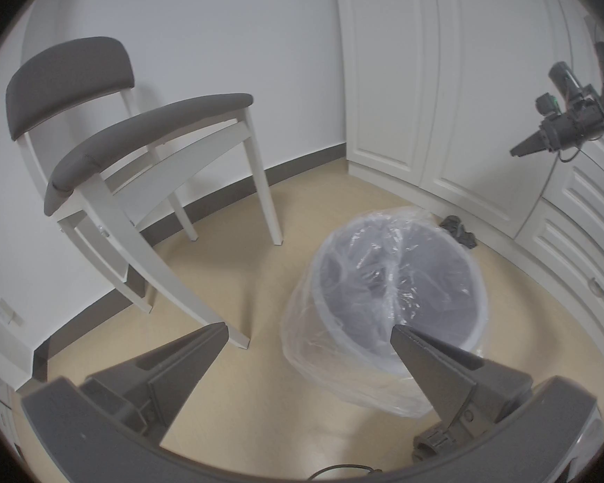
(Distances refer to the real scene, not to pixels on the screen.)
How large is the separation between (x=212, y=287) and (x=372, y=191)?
2.476 ft

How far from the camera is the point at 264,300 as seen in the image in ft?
1.517

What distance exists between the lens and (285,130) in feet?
2.598

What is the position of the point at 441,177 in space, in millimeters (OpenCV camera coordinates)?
(495, -226, 513)

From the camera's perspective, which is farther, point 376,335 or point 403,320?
point 403,320

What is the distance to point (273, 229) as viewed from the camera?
1.836 ft

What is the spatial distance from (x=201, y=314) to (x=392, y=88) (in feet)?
2.751

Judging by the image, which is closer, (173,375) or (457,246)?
(173,375)

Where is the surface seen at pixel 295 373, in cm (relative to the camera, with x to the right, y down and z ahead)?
(-1.6, 27.8, 32.8)

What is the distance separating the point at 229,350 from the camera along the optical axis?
373 millimetres

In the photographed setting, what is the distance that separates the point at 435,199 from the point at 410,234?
0.492 m

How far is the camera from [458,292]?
0.195 metres

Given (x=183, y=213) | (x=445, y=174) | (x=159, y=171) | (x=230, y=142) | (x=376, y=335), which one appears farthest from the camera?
(x=183, y=213)

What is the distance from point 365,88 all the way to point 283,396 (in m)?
1.000

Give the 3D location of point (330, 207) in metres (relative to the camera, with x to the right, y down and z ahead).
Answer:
(0.117, -0.139, 0.722)

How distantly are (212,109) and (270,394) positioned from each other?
1.672ft

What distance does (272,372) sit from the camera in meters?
0.334

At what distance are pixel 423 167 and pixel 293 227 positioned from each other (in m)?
0.539

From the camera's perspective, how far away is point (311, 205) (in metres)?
0.749

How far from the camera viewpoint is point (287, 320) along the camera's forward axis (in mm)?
417

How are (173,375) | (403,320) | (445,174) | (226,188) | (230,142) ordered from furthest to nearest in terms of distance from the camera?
1. (226,188)
2. (445,174)
3. (230,142)
4. (403,320)
5. (173,375)

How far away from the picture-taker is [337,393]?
289mm

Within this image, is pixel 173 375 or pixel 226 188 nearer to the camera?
pixel 173 375
